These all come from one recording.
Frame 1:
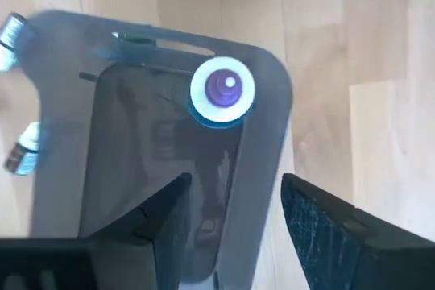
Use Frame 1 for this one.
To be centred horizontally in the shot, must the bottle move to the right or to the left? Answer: right
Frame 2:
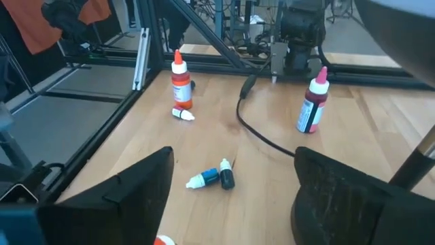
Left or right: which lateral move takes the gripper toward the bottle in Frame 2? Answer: right
